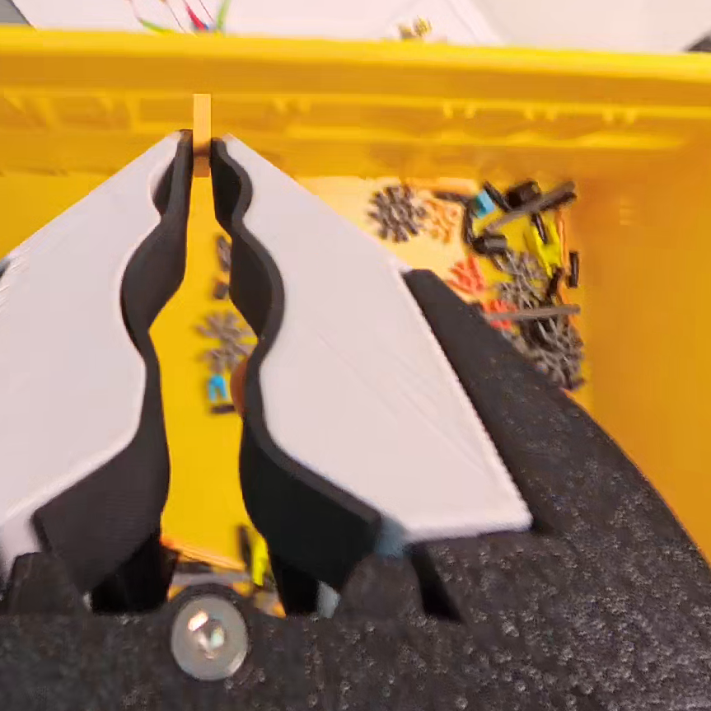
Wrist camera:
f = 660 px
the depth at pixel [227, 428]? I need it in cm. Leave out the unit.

24.7

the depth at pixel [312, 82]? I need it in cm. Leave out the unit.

15.9

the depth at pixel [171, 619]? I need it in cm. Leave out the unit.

5.7

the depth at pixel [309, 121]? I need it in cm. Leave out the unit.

18.4

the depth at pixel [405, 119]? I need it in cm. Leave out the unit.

19.0

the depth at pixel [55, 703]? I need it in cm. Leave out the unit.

5.1

